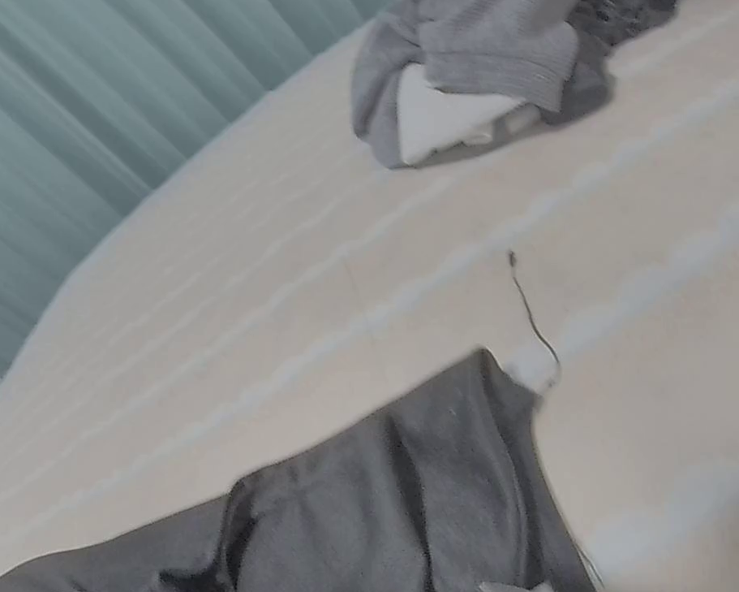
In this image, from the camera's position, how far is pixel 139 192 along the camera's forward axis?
4.842 ft

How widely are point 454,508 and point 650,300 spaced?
111mm

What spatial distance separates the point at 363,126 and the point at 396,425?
1.037 feet

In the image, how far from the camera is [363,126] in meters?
0.400

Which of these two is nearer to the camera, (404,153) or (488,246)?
(488,246)

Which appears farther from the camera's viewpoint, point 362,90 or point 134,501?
point 362,90

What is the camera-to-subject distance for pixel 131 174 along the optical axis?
4.686 feet

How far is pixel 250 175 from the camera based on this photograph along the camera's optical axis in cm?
58.8

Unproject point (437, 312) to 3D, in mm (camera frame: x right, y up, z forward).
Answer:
(34, -8, 213)

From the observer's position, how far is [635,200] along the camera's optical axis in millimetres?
196

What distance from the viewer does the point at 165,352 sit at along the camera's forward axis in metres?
0.354

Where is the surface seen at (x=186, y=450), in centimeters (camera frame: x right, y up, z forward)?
(-11.7, -9.8, 24.1)

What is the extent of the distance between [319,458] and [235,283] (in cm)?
22.7

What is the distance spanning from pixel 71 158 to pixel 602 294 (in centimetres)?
174.5

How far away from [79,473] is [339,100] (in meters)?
0.572

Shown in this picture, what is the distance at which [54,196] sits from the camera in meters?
1.392

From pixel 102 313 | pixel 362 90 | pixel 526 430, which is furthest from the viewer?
pixel 102 313

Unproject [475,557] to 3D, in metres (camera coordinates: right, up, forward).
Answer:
(0.039, -0.083, 0.123)

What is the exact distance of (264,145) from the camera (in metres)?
0.669

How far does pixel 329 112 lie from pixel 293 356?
43.8 centimetres

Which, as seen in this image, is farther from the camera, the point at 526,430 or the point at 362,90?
the point at 362,90

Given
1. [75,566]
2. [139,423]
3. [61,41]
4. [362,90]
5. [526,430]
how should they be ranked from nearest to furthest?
[526,430], [75,566], [139,423], [362,90], [61,41]

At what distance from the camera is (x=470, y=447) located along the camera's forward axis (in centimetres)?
14.3
